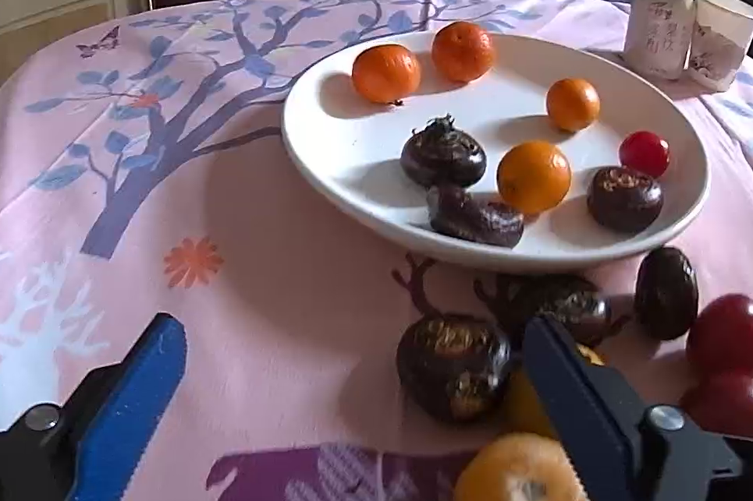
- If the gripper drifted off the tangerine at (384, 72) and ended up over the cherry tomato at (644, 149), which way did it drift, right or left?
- Right.
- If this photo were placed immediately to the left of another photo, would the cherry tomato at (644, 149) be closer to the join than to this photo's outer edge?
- Yes.
